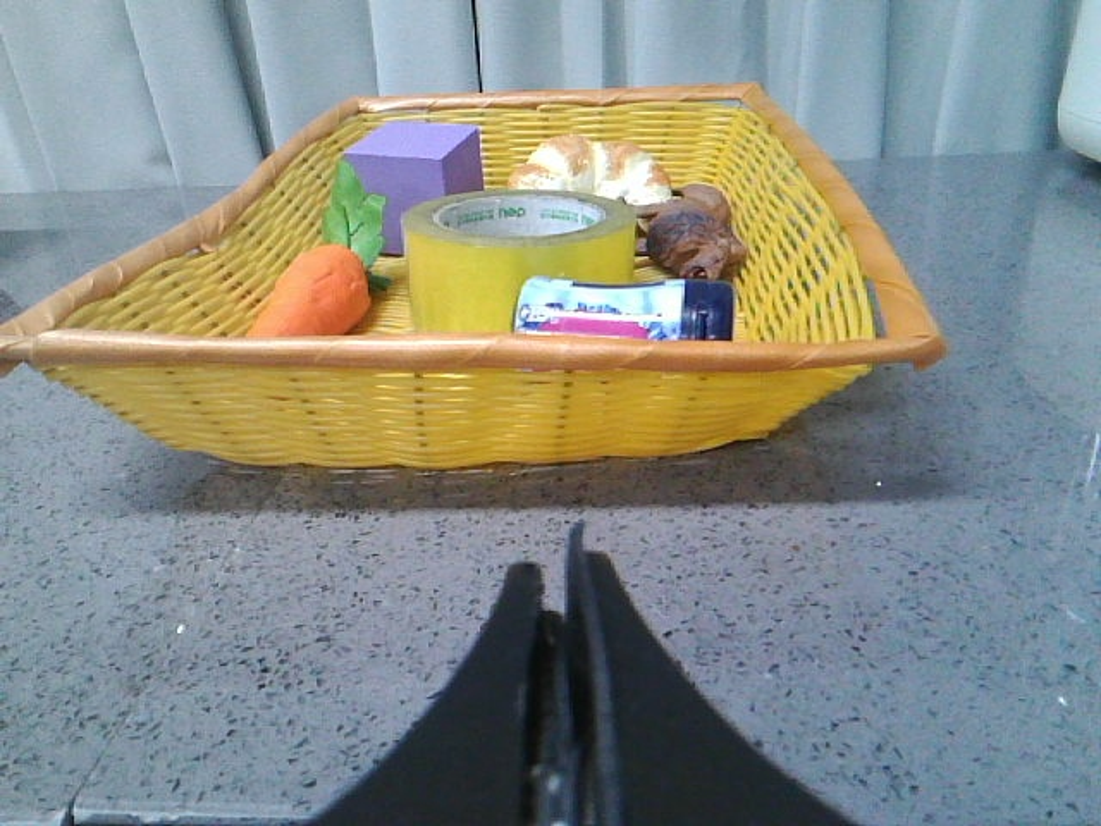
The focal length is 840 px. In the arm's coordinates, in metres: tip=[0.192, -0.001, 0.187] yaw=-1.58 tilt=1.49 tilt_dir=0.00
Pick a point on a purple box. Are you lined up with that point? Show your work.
Purple box: at (415, 169)
Where the gripper would land, going straight down: below the picture
Gap right in the picture ≈ -0.079 m
Gap up in the picture ≈ 0.381 m
Picture right, in the arm's axes = (cos(yaw), sin(yaw)) = (cos(-1.58), sin(-1.58)) = (-0.009, -1.000)
Picture up, in the arm's axes = (-sin(yaw), cos(yaw)) = (1.000, -0.009)
Move = gap right · picture right + gap up · picture up = -0.079 · (-0.009, -1.000) + 0.381 · (1.000, -0.009) = (0.382, 0.076) m
Goal = tip + move = (0.192, -0.001) + (0.382, 0.076) = (0.574, 0.075) m
Length of the move = √(0.382² + 0.076²) = 0.389 m
Lined up (within 0.02 m)? 0.389 ≥ 0.02, so no
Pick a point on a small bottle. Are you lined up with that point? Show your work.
Small bottle: at (621, 308)
Where the gripper would land, going straight down: below the picture
Gap right in the picture ≈ 0.020 m
Gap up in the picture ≈ 0.193 m
Picture right, in the arm's axes = (cos(yaw), sin(yaw)) = (cos(-1.58), sin(-1.58)) = (-0.009, -1.000)
Picture up, in the arm's axes = (-sin(yaw), cos(yaw)) = (1.000, -0.009)
Move = gap right · picture right + gap up · picture up = 0.020 · (-0.009, -1.000) + 0.193 · (1.000, -0.009) = (0.193, -0.022) m
Goal = tip + move = (0.192, -0.001) + (0.193, -0.022) = (0.385, -0.023) m
Length of the move = √(0.193² + (-0.022)²) = 0.194 m
Lined up (within 0.02 m)? 0.194 ≥ 0.02, so no
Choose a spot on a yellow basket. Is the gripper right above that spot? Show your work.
Yellow basket: at (482, 405)
Where the gripper would land, going straight down: below the picture
Gap right in the picture ≈ -0.027 m
Gap up in the picture ≈ 0.145 m
Picture right, in the arm's axes = (cos(yaw), sin(yaw)) = (cos(-1.58), sin(-1.58)) = (-0.009, -1.000)
Picture up, in the arm's axes = (-sin(yaw), cos(yaw)) = (1.000, -0.009)
Move = gap right · picture right + gap up · picture up = -0.027 · (-0.009, -1.000) + 0.145 · (1.000, -0.009) = (0.145, 0.026) m
Goal = tip + move = (0.192, -0.001) + (0.145, 0.026) = (0.337, 0.025) m
Length of the move = √(0.145² + 0.026²) = 0.147 m
Lined up (within 0.02 m)? 0.147 ≥ 0.02, so no
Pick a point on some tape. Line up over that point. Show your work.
Tape: at (518, 258)
Where the gripper would land, going straight down: below the picture
Gap right in the picture ≈ -0.018 m
Gap up in the picture ≈ 0.253 m
Picture right, in the arm's axes = (cos(yaw), sin(yaw)) = (cos(-1.58), sin(-1.58)) = (-0.009, -1.000)
Picture up, in the arm's axes = (-sin(yaw), cos(yaw)) = (1.000, -0.009)
Move = gap right · picture right + gap up · picture up = -0.018 · (-0.009, -1.000) + 0.253 · (1.000, -0.009) = (0.253, 0.016) m
Goal = tip + move = (0.192, -0.001) + (0.253, 0.016) = (0.445, 0.015) m
Length of the move = √(0.253² + 0.016²) = 0.254 m
Lined up before the move (within 0.02 m)? 0.254 ≥ 0.02, so no
